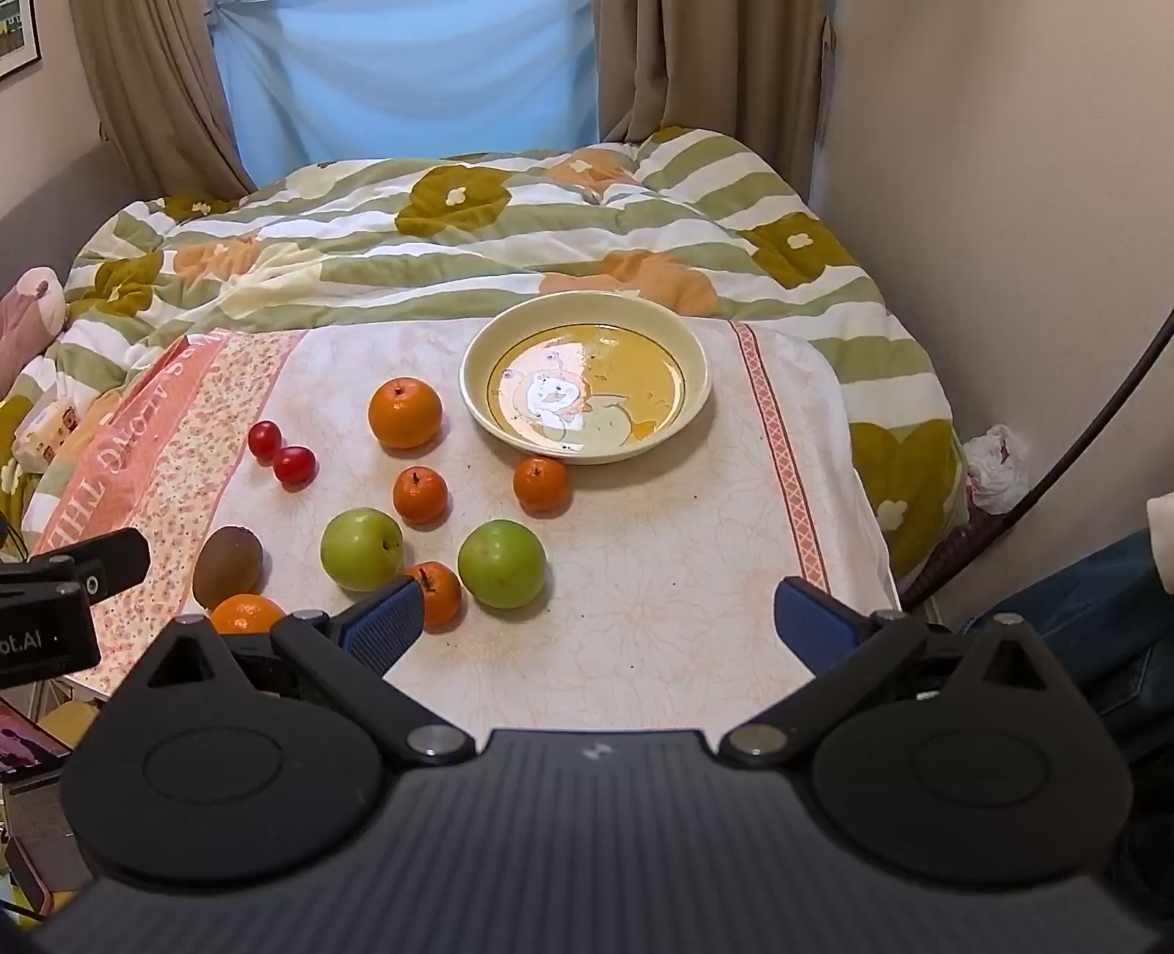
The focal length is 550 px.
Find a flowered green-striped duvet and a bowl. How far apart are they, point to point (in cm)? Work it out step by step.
Flowered green-striped duvet: at (682, 220), depth ≈ 93.0 cm
Bowl: at (572, 376), depth ≈ 45.3 cm
Gap in the image plane ≈ 40.0 cm
Depth gap = 93.0 − 45.3 = 47.7 cm
Straight-line distance = √(gap in the image plane² + depth gap²) = √(40.0² + 47.7²) = 62.3 cm
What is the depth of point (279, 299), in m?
0.87
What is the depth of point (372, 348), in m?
0.49
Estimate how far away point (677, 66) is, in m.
1.04
